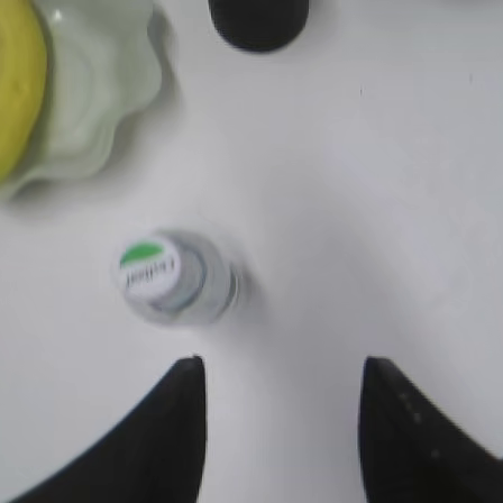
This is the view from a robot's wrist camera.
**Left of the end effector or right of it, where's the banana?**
left

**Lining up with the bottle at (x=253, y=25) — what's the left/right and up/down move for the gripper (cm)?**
left: 1.7, up: 7.9

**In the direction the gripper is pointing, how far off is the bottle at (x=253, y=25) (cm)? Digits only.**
33.3

